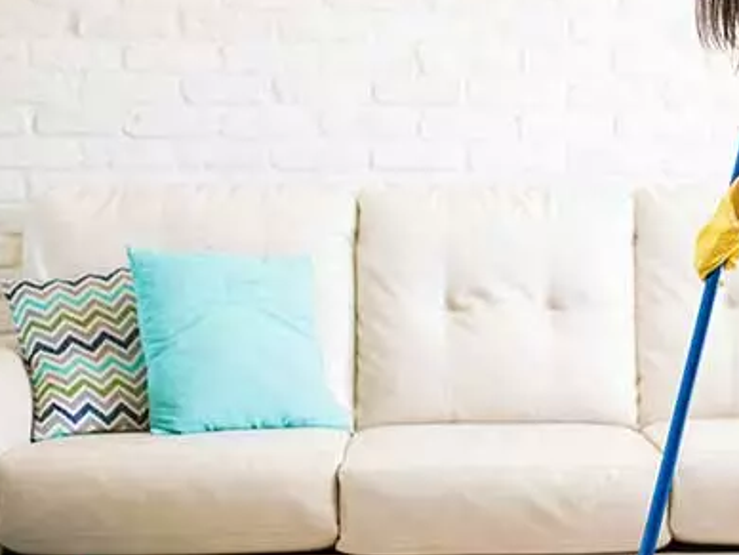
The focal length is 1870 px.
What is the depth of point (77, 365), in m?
3.463
